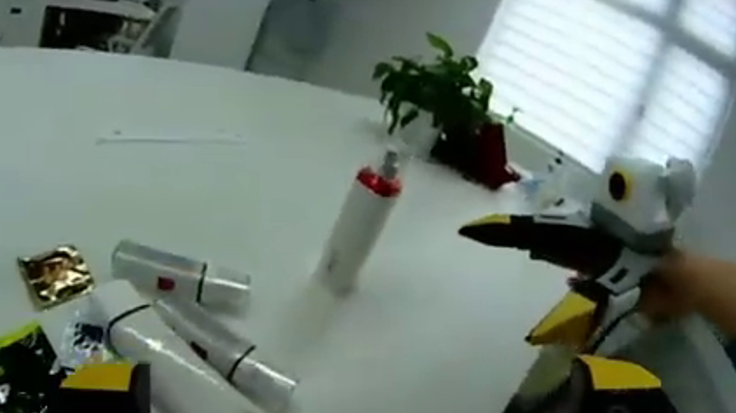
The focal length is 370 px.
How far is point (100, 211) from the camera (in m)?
0.322
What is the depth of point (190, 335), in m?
0.232
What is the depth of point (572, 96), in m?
2.151
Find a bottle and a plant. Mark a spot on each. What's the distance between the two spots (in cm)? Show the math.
Bottle: pixel (375, 189), depth ≈ 34.2 cm
Plant: pixel (442, 88), depth ≈ 99.5 cm
Gap across the image ≈ 36.7 cm
Depth gap = 99.5 - 34.2 = 65.3 cm
Distance = sqrt(gap across the image^2 + depth gap^2) = sqrt(36.7^2 + 65.3^2) = 74.9 cm
